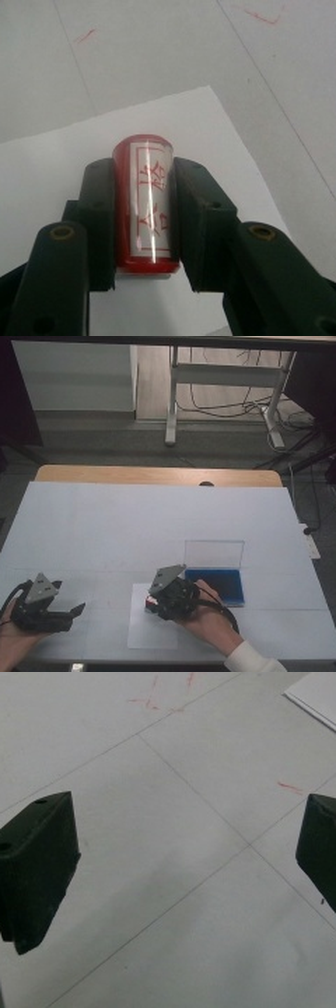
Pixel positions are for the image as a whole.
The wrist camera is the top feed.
Operator: Using depth, how far is the red stamp at (146,203) from the surface at (157,163), in centimeters?
Robot: 1.4 cm
Operator: need distance the surface at (59,172) to the surface at (97,49)
A. 20.3 cm
B. 12.1 cm
C. 7.2 cm
Robot: C
Operator: distance camera the surface at (156,275)
A. 42.7 cm
B. 19.7 cm
C. 9.1 cm
Robot: C
Operator: Compared with the surface at (289,289), is the surface at (157,163) farther from the camera?
A. No
B. Yes
Robot: B
Operator: Give me the range from the camera to the red stamp at (146,203).
A. 22.2 cm
B. 14.3 cm
C. 5.9 cm
D. 9.2 cm
Robot: D
Operator: Now find how far the surface at (156,275) is from the surface at (289,289).
A. 2.7 cm
B. 4.3 cm
C. 1.7 cm
D. 1.1 cm
Robot: B
Operator: Which of these two is further from the camera: the surface at (237,30), the surface at (87,181)?
A. the surface at (87,181)
B. the surface at (237,30)
Robot: B
Operator: Estimate how far from the lens the surface at (59,172) is.
A. 27.5 cm
B. 13.1 cm
Robot: B
